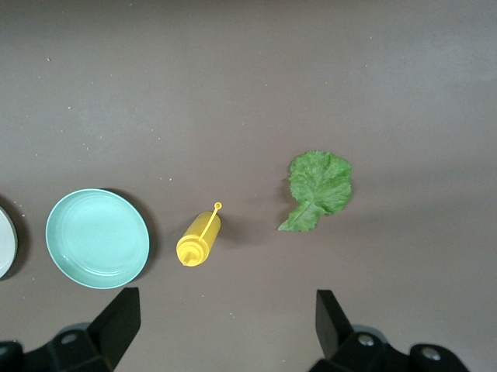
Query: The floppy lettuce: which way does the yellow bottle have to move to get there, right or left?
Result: Right
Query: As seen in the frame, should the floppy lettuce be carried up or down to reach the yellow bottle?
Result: Down
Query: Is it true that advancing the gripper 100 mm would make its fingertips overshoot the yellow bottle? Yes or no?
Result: No
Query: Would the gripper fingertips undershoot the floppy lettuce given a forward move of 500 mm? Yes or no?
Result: No
